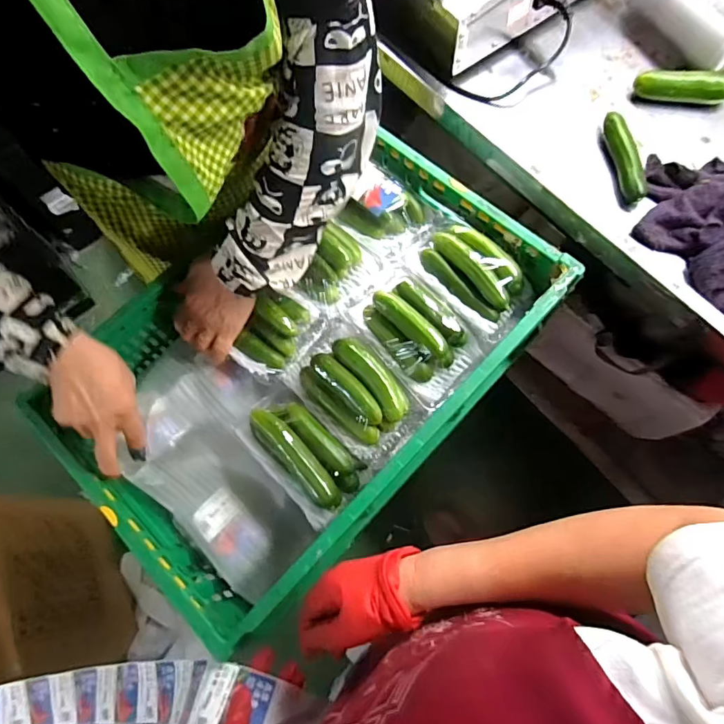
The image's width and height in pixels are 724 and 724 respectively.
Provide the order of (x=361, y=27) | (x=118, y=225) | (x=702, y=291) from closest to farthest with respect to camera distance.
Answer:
(x=361, y=27), (x=702, y=291), (x=118, y=225)

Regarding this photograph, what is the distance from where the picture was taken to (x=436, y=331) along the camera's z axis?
1.906ft

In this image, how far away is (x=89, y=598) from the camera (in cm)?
112.2

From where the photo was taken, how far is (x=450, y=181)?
65.4 cm

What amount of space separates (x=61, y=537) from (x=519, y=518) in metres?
1.095

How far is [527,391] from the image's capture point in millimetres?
1165

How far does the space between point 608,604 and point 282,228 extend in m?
0.453

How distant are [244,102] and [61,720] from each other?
788 mm

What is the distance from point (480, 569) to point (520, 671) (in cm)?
15.0

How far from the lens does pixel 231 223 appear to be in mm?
547

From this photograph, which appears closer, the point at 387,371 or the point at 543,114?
the point at 387,371

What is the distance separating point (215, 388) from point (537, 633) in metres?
0.499

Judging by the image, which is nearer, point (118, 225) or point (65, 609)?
point (118, 225)

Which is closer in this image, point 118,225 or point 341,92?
point 341,92

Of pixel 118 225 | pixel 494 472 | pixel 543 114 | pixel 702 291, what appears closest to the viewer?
pixel 702 291

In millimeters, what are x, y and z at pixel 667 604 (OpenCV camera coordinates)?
(161, 128, 257)

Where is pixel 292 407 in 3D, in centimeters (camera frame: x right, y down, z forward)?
(-8.5, 5.6, 59.1)

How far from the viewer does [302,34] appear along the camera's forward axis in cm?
41.6

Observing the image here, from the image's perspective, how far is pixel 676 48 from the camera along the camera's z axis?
27.44 inches

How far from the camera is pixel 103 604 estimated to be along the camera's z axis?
1.158m

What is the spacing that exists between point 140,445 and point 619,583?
19.93 inches

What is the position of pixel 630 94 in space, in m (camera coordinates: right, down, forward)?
(0.382, -0.382, 0.690)

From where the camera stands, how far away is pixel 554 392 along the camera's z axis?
3.724 ft
